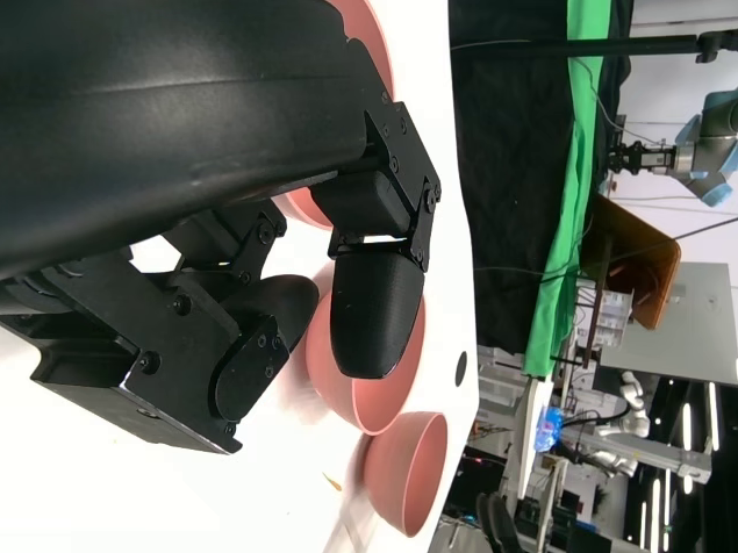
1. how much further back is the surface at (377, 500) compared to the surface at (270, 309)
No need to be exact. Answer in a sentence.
From the camera, the surface at (377, 500) is more distant than the surface at (270, 309) by 30 centimeters.
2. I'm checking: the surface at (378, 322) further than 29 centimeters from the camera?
No.
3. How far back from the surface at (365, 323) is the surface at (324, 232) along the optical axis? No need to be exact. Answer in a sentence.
The additional distance from the camera to the surface at (324, 232), beyond the surface at (365, 323), is 20 centimeters.
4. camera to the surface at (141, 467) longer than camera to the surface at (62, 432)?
Yes.
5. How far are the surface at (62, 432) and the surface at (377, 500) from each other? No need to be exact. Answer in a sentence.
Going straight from the surface at (62, 432) to the surface at (377, 500) covers 31 centimeters.
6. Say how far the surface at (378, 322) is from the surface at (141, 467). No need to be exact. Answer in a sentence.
From the surface at (378, 322) to the surface at (141, 467) it is 16 centimeters.
